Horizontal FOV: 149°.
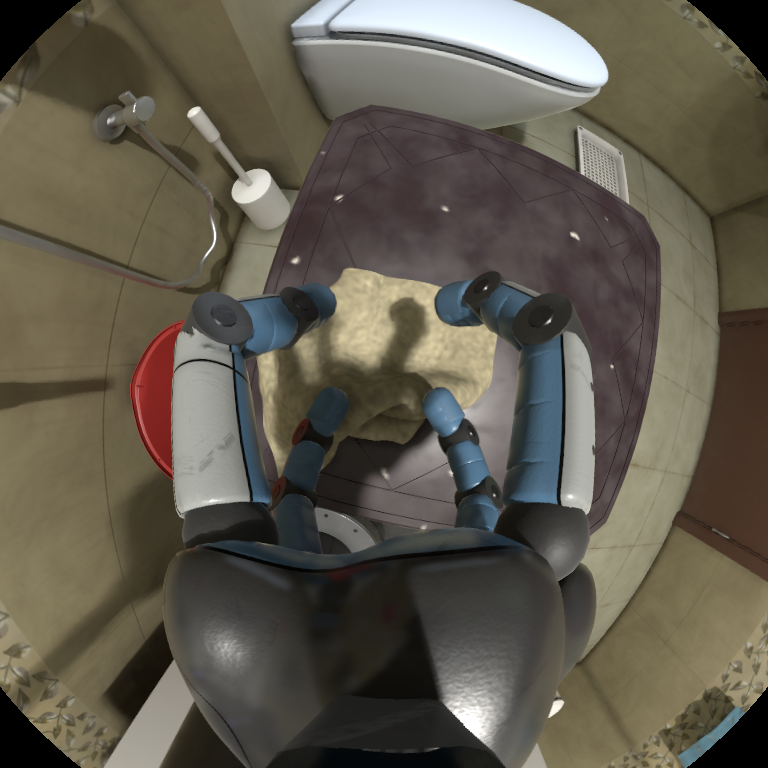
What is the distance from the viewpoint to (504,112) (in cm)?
34.1

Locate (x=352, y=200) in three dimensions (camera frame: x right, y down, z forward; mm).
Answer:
(-27, -155, 215)

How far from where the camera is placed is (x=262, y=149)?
43.7 cm

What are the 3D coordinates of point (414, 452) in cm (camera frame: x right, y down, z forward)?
(2.4, 5.5, 23.0)

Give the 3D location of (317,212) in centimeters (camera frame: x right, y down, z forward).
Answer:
(-5.6, -14.4, 21.5)

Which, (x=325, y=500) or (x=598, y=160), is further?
(x=598, y=160)

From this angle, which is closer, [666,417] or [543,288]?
[543,288]

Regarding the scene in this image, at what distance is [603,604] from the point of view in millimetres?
712

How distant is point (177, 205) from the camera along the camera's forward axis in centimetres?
37.8

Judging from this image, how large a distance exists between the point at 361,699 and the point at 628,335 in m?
0.33

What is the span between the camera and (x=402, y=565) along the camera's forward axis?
2.8 centimetres

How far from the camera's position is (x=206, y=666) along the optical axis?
0.02 meters

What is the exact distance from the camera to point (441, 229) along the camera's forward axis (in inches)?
8.53

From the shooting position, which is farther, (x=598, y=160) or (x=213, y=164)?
(x=598, y=160)

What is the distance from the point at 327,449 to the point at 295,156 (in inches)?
24.76

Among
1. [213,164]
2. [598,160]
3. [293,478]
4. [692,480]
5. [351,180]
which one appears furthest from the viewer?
[692,480]

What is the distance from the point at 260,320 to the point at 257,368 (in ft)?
0.54

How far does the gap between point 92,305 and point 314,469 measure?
1.482 feet

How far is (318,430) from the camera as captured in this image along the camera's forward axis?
0.14 metres

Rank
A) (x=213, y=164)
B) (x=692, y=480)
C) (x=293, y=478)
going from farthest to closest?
(x=692, y=480) → (x=213, y=164) → (x=293, y=478)

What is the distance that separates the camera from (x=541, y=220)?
0.21 m

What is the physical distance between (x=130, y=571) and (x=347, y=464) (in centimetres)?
67.9

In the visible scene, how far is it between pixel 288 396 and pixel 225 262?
2.038ft
